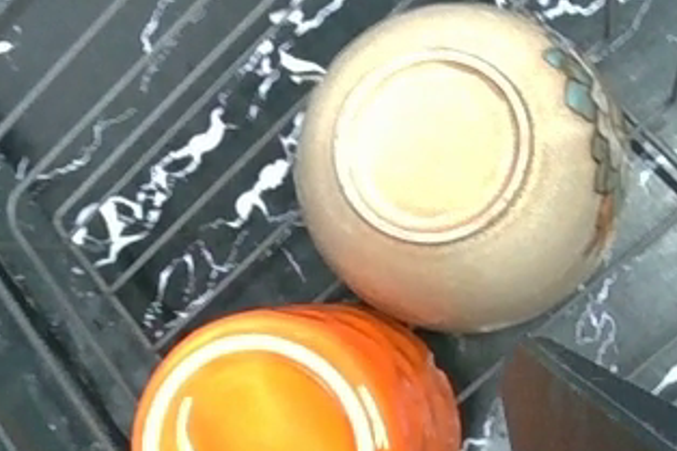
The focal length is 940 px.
**Was the camera aimed too far left to have the tan bowl at (460,143) centred?**
Yes.

**Would the left arm have the shorter reach to the tan bowl at (460,143), if arms stood at the photo's left and right edges?**
No.

